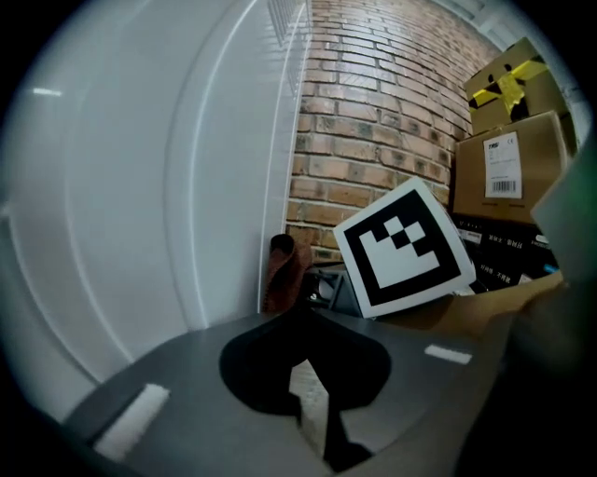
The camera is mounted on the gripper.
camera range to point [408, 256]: 2.4 inches
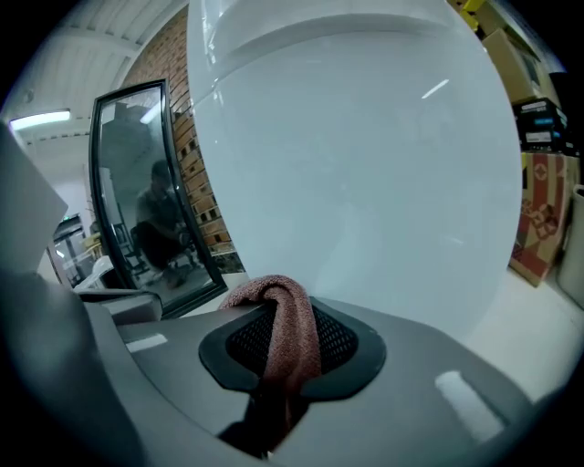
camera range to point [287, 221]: 3.5 inches
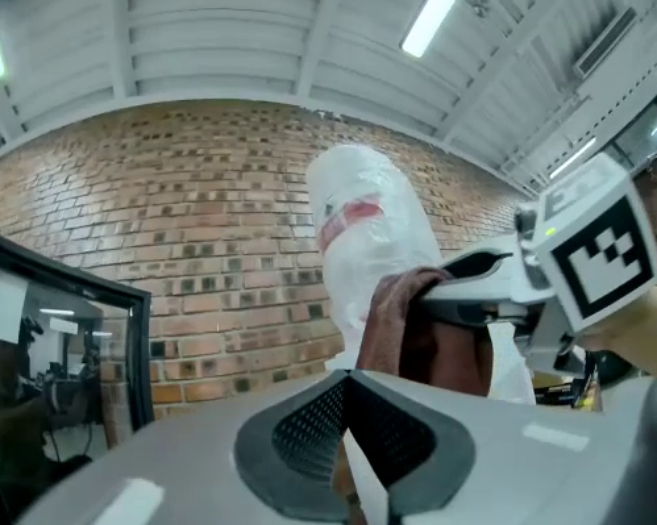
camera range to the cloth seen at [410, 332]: 6.5 inches
